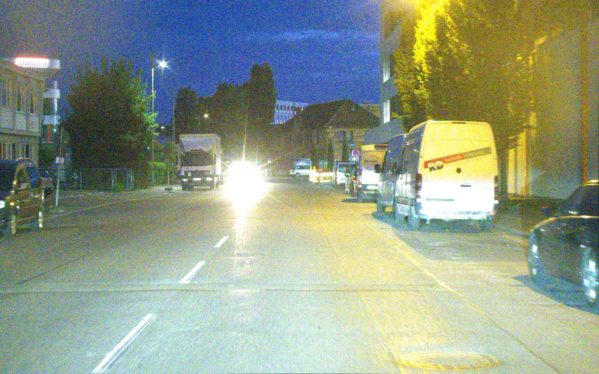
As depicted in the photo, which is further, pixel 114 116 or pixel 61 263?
pixel 114 116

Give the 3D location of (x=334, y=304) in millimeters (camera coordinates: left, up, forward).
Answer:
(-401, -1309, 11572)

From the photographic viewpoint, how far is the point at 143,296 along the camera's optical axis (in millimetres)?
12180

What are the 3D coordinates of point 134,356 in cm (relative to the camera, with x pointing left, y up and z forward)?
(127, -134, 832)

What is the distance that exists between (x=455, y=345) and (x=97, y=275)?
6.97 meters

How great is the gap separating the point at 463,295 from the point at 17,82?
159ft

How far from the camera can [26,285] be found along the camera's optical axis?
13.6 meters

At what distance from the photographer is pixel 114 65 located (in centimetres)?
7602

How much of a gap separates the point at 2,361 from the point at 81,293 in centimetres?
435

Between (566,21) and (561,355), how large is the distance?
104 ft

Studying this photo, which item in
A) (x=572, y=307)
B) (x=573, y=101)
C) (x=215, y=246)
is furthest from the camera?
(x=573, y=101)

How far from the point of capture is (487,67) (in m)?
37.8

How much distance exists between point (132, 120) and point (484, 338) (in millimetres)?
67938

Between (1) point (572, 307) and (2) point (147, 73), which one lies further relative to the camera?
(2) point (147, 73)

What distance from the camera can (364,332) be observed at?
9.72 meters

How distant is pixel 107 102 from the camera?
74577mm

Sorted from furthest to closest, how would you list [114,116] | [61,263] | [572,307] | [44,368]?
1. [114,116]
2. [61,263]
3. [572,307]
4. [44,368]

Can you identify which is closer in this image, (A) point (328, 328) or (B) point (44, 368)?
(B) point (44, 368)

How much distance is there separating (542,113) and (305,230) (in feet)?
65.0

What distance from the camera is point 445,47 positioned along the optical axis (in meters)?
40.5

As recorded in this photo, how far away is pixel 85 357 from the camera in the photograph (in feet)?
27.1

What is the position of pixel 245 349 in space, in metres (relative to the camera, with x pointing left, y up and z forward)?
(0.42, -1.34, 8.68)

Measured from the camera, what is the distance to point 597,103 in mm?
33631
